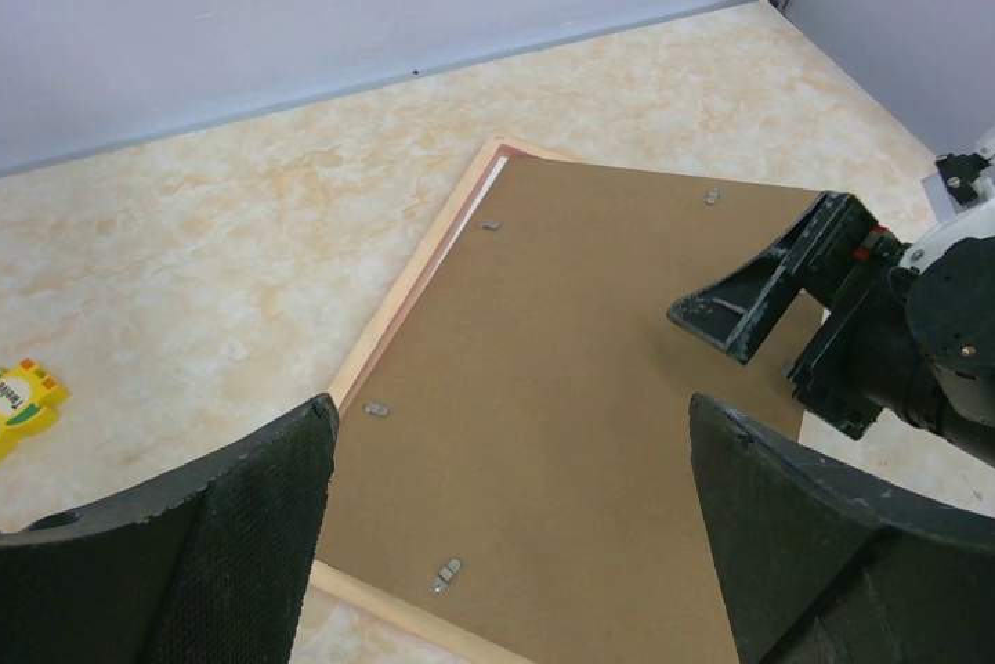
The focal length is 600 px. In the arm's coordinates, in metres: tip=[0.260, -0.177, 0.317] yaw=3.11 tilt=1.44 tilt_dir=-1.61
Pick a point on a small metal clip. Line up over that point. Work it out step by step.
Small metal clip: at (449, 570)
Spot straight below the gripper: (471, 596)
Offset right in the picture ≈ -0.014 m
Offset up in the picture ≈ 0.016 m
Picture right, in the arm's axes = (cos(yaw), sin(yaw)) = (cos(3.11), sin(3.11)) = (-1.000, 0.032)
Picture up, in the arm's axes = (-sin(yaw), cos(yaw)) = (-0.032, -1.000)
Move = offset right × picture right + offset up × picture up = -0.014 × (-1.000, 0.032) + 0.016 × (-0.032, -1.000) = (0.013, -0.016) m
Goal = tip + move = (0.260, -0.177) + (0.013, -0.016) = (0.273, -0.193) m
Length of the move = √(0.013² + (-0.016)²) = 0.021 m
Already lined up (within 0.02 m)? 0.021 ≥ 0.02, so no
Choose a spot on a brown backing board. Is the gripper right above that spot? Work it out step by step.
Brown backing board: at (518, 473)
Spot straight below the gripper: (471, 596)
Offset right in the picture ≈ 0.030 m
Offset up in the picture ≈ 0.080 m
Picture right, in the arm's axes = (cos(yaw), sin(yaw)) = (cos(3.11), sin(3.11)) = (-1.000, 0.032)
Picture up, in the arm's axes = (-sin(yaw), cos(yaw)) = (-0.032, -1.000)
Move = offset right × picture right + offset up × picture up = 0.030 × (-1.000, 0.032) + 0.080 × (-0.032, -1.000) = (-0.033, -0.079) m
Goal = tip + move = (0.260, -0.177) + (-0.033, -0.079) = (0.227, -0.256) m
Length of the move = √((-0.033)² + (-0.079)²) = 0.086 m
Lined up (within 0.02 m)? 0.086 ≥ 0.02, so no
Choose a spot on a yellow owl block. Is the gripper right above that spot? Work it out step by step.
Yellow owl block: at (6, 411)
Spot straight below the gripper: (471, 596)
Offset right in the picture ≈ -0.330 m
Offset up in the picture ≈ 0.111 m
Picture right, in the arm's axes = (cos(yaw), sin(yaw)) = (cos(3.11), sin(3.11)) = (-1.000, 0.032)
Picture up, in the arm's axes = (-sin(yaw), cos(yaw)) = (-0.032, -1.000)
Move = offset right × picture right + offset up × picture up = -0.330 × (-1.000, 0.032) + 0.111 × (-0.032, -1.000) = (0.326, -0.122) m
Goal = tip + move = (0.260, -0.177) + (0.326, -0.122) = (0.586, -0.299) m
Length of the move = √(0.326² + (-0.122)²) = 0.348 m
Lined up (within 0.02 m)? 0.348 ≥ 0.02, so no
